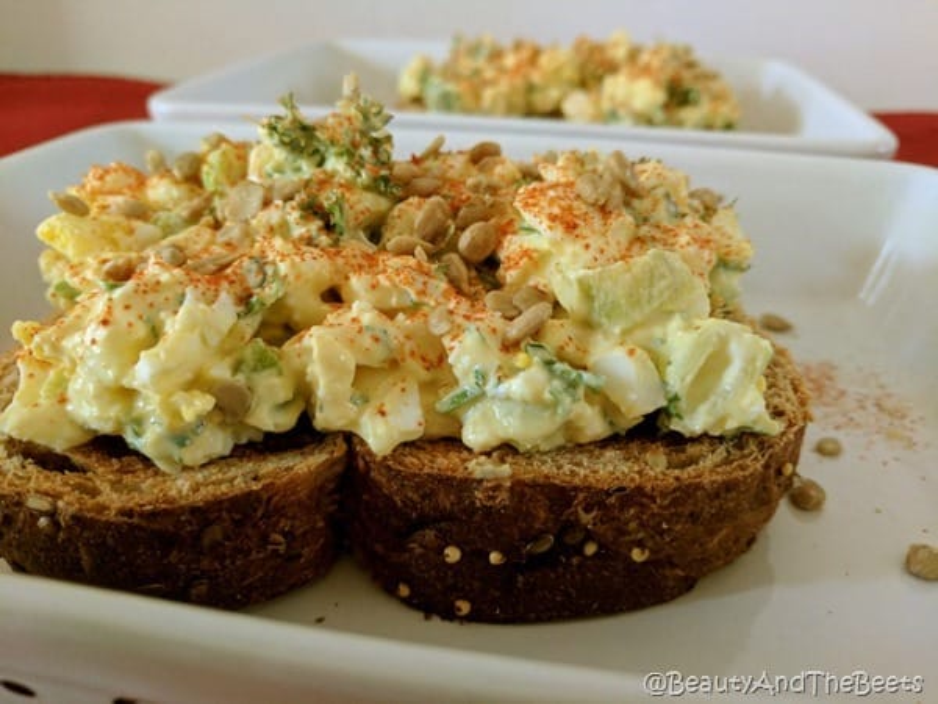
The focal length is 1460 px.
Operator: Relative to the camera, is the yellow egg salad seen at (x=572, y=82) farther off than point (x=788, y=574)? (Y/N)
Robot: Y
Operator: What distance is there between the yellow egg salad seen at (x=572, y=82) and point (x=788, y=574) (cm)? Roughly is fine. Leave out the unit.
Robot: 22
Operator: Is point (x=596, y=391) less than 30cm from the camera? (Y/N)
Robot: Y
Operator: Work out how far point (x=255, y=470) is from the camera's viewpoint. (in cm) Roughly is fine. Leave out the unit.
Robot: 24
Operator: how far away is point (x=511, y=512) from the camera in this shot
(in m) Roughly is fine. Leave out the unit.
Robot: 0.24
